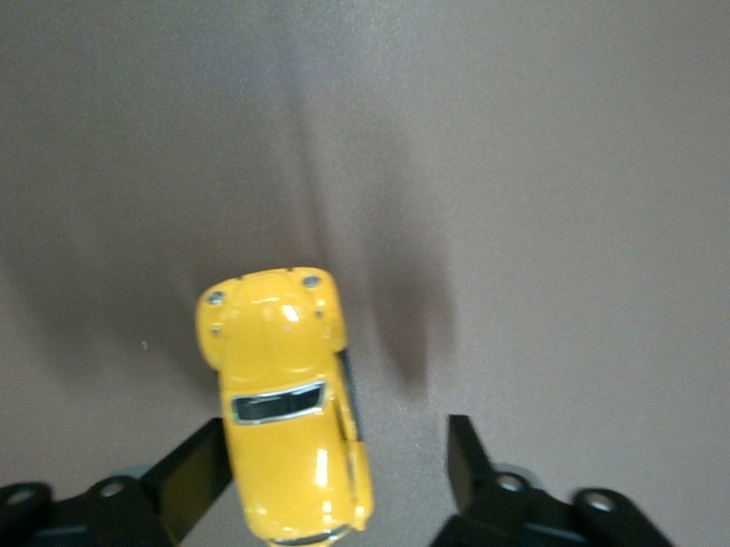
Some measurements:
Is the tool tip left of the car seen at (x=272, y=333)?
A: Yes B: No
B
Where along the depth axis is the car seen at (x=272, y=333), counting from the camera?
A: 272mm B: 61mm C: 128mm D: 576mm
C
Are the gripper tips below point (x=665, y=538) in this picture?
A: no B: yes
A
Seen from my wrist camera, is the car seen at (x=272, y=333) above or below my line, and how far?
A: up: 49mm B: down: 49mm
A
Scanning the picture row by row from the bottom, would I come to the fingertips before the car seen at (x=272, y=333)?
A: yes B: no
A
